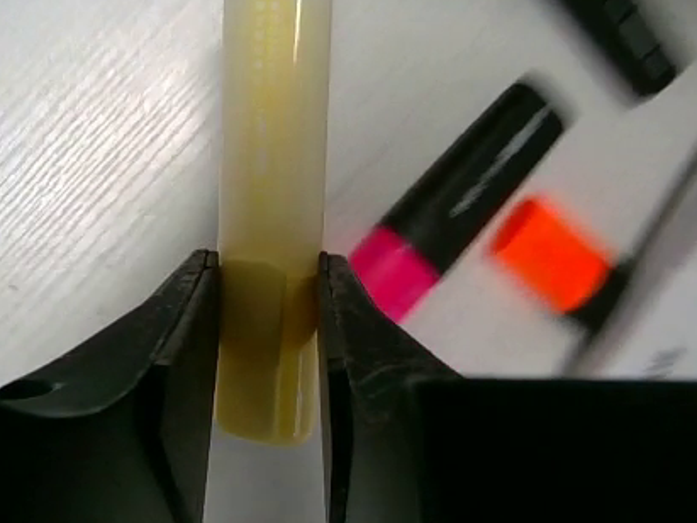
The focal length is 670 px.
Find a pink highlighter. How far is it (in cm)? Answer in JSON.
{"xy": [448, 206], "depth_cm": 21.1}
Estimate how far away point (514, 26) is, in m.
0.230
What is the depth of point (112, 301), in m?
0.208
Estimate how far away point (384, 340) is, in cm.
9.3
